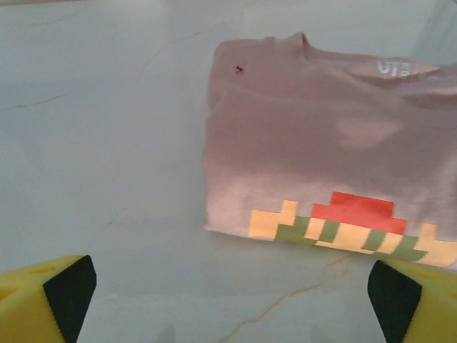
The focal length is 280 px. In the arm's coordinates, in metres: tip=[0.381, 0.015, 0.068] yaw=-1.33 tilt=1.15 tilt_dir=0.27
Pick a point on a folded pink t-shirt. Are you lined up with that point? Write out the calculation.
Folded pink t-shirt: at (321, 151)
Spot straight below the gripper: (236, 310)
Gap right in the picture ~ 0.043 m
Gap up in the picture ~ 0.063 m
Picture right, in the arm's axes = (cos(yaw), sin(yaw)) = (cos(-1.33), sin(-1.33)) = (0.238, -0.971)
Picture up, in the arm's axes = (-sin(yaw), cos(yaw)) = (0.971, 0.238)
Move = gap right * picture right + gap up * picture up = 0.043 * (0.238, -0.971) + 0.063 * (0.971, 0.238) = (0.071, -0.027) m
New position = tip + move = (0.381, 0.015) + (0.071, -0.027) = (0.452, -0.012) m
Length of the move = sqrt(0.071**2 + (-0.027)**2) = 0.076 m
Lined up (within 0.02 m)? 0.076 >= 0.02, so no
